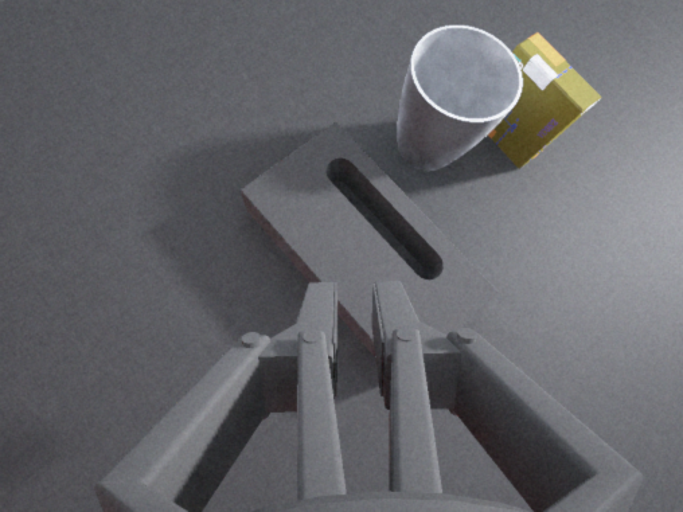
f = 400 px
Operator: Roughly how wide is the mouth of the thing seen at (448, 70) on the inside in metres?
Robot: 0.048 m
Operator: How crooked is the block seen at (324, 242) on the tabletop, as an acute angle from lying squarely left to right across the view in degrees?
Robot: 48 deg
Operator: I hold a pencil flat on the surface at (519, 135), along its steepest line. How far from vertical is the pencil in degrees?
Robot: 0 deg
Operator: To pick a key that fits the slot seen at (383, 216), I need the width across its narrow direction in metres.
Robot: 0.015 m
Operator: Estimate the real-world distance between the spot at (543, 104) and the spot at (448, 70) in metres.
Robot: 0.050 m
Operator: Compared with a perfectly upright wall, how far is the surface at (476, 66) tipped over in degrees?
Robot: 4 deg
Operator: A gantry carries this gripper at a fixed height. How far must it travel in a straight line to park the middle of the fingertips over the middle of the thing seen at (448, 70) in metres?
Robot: 0.118 m
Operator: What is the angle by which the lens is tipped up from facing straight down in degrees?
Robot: 17 deg
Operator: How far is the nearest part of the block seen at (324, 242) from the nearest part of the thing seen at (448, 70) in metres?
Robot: 0.022 m
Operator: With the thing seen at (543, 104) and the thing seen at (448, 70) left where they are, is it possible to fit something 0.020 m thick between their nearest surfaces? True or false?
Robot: false
